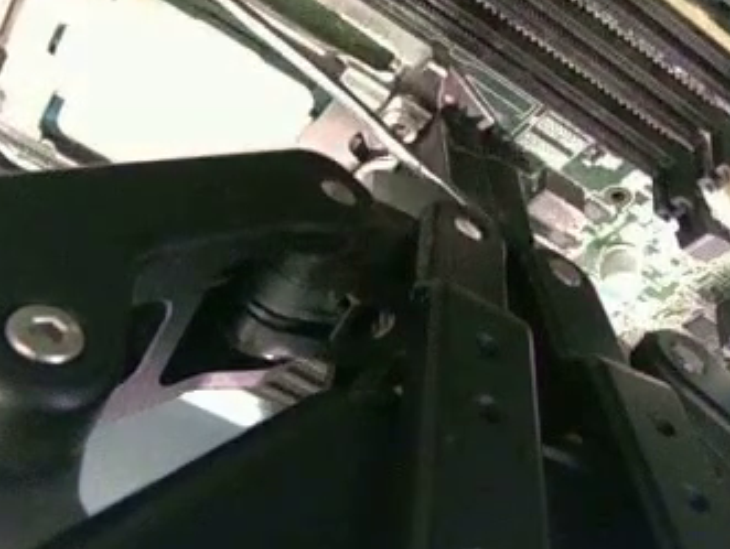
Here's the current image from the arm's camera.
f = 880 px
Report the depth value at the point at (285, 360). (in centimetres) 10.9cm.
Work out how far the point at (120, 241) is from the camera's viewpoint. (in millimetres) 85mm.
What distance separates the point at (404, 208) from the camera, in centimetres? 12.9cm.
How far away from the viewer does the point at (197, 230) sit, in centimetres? 9.1cm.
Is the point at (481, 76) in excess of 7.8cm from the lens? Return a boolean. True
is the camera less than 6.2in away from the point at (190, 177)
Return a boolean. True
